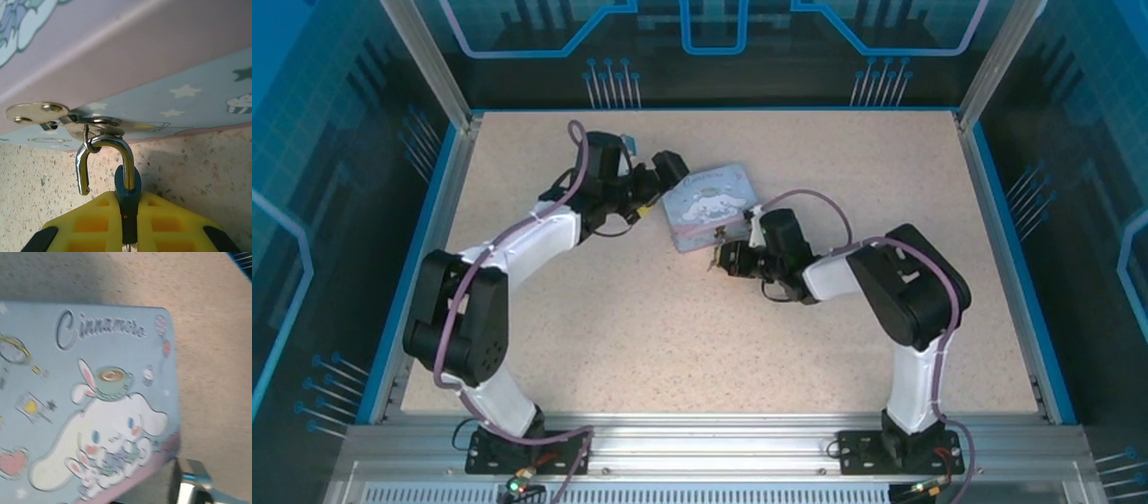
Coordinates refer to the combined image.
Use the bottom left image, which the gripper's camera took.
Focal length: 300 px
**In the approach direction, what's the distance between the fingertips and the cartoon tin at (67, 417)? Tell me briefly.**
Around 7.3 cm to go.

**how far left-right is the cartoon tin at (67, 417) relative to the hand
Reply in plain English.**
3.3 cm to the left to line up with the cartoon tin at (67, 417).

